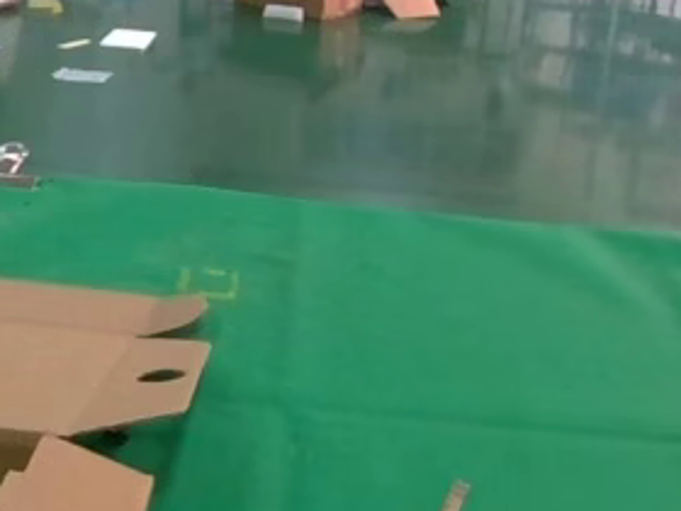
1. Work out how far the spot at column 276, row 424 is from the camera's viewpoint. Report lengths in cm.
Close to 50.7 cm.
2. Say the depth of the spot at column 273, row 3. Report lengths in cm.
I'd estimate 404.6 cm.
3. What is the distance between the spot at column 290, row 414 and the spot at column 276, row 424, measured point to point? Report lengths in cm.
Approximately 1.1 cm.
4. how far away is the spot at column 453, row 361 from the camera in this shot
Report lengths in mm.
Somewhere near 579 mm.
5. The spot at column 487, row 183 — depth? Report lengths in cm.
About 277.6 cm.
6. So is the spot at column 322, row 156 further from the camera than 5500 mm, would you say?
No.
